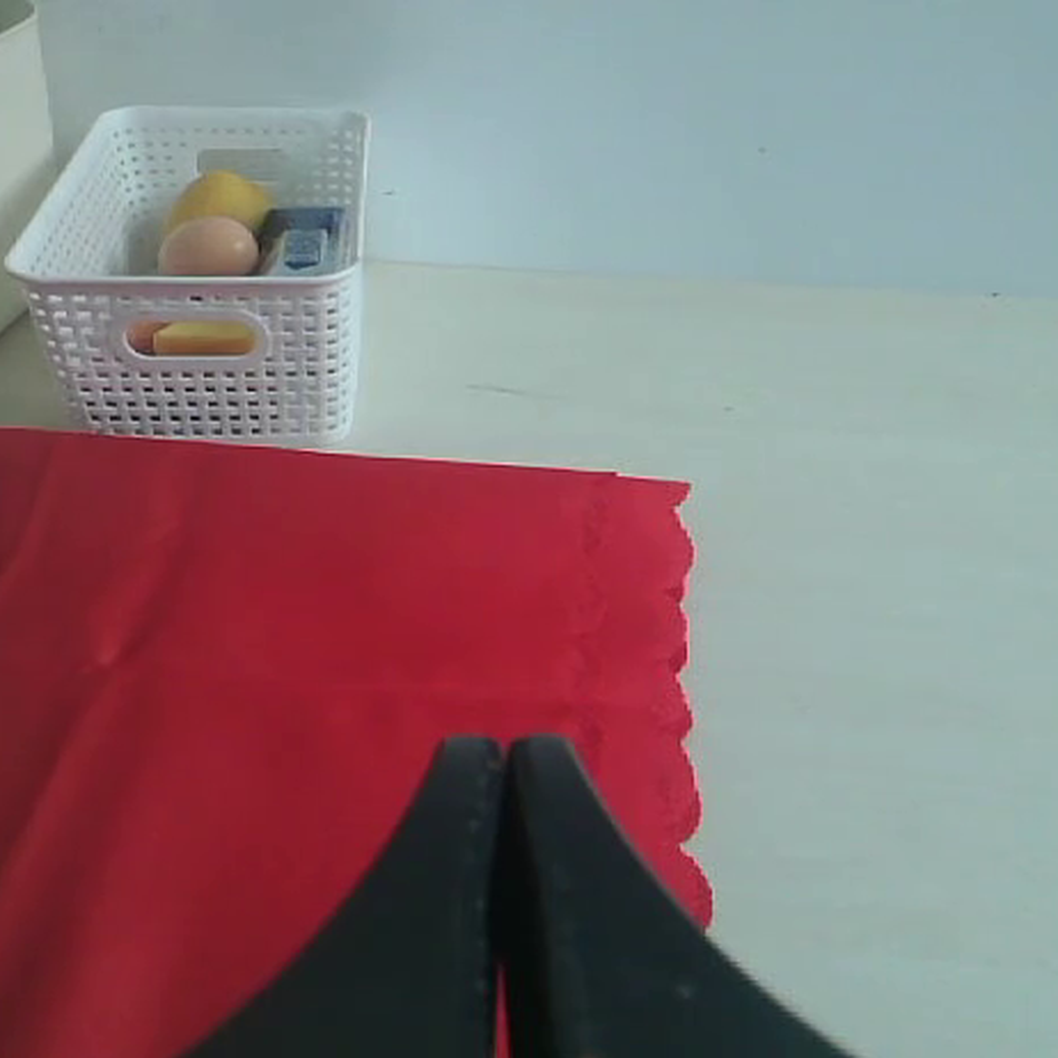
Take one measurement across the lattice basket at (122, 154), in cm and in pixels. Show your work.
Real span: about 14.6 cm
Edge pixels: (7, 265), (360, 278)
Apparent span = sqrt((360 - 7)^2 + (278 - 265)^2) = 353 px
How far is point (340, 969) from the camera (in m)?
0.074
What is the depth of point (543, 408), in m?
0.559
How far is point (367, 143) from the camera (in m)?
0.603
